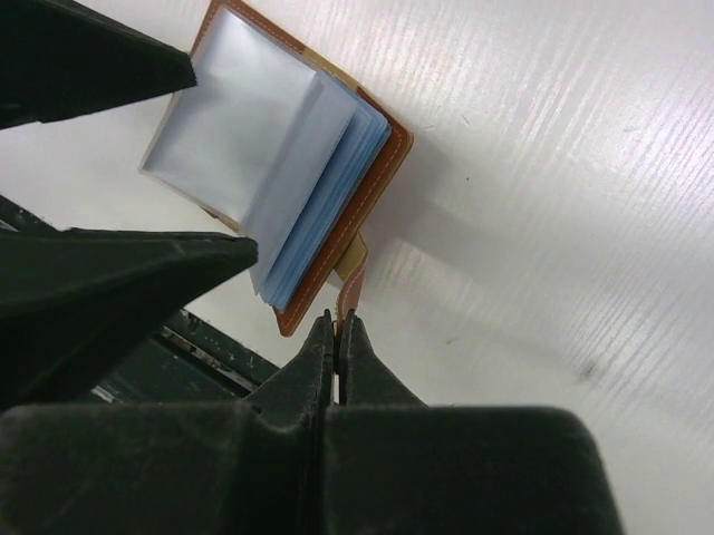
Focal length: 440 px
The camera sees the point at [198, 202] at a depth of 23 cm.
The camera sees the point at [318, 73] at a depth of 20 cm.
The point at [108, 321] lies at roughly 12 cm from the camera.
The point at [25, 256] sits 9 cm from the camera.
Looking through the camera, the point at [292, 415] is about 7 cm away.
